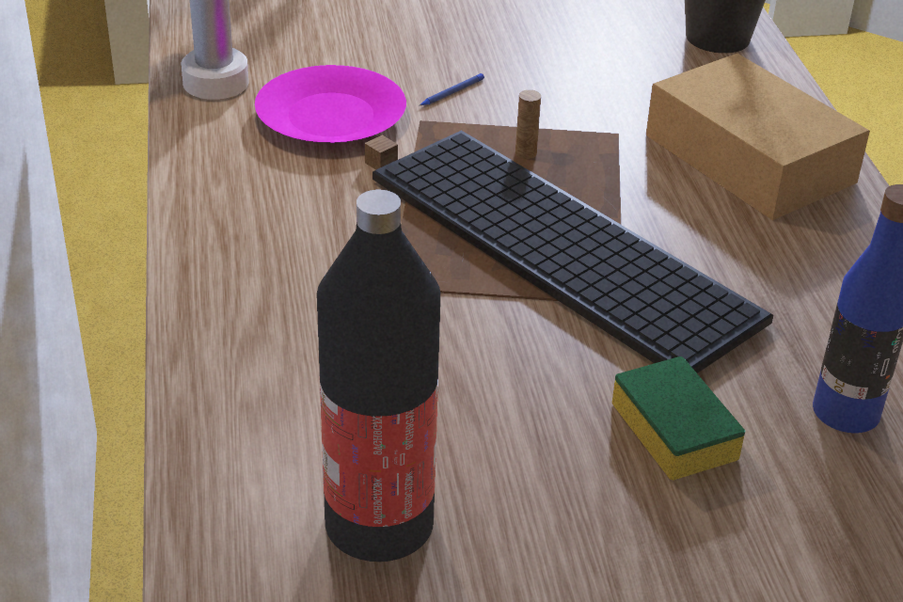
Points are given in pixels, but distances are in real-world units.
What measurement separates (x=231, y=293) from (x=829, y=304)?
22.86 inches

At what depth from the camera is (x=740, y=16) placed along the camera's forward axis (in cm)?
176.8

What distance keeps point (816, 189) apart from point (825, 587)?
0.544 metres

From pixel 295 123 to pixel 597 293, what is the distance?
1.480 feet

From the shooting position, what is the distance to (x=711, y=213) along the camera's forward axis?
5.017 feet

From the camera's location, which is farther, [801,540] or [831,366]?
[831,366]

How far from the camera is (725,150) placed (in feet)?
5.065

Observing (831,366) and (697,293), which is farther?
(697,293)

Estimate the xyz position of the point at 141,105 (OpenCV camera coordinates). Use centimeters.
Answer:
(-73.7, -46.4, 344.3)

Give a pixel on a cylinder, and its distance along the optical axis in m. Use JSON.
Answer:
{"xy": [528, 123], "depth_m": 1.569}

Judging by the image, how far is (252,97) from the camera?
1689 millimetres

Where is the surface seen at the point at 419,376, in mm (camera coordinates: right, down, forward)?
(-23, 54, 1032)

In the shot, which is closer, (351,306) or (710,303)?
(351,306)

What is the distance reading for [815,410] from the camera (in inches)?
50.54

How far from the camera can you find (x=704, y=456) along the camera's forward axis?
121.1 centimetres

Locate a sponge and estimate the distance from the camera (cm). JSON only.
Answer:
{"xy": [677, 418], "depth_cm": 122.5}

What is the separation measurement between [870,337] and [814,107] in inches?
17.53

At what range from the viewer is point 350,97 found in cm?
168.8

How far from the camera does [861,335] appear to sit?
120.4 cm
